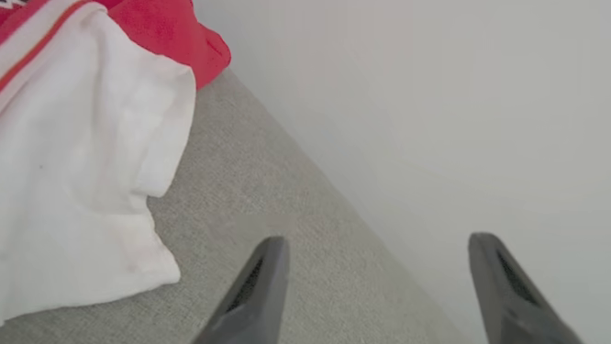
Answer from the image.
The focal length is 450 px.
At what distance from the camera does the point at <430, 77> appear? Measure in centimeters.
Approximately 52.6 centimeters.
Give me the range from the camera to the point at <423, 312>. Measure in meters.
Approximately 0.432 meters.
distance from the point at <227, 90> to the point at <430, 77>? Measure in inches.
Approximately 9.9 inches.
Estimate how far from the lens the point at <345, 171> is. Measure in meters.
Approximately 0.607 meters.
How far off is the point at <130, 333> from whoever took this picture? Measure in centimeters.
Approximately 21.2 centimeters.
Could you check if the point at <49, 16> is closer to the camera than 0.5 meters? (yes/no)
Yes.
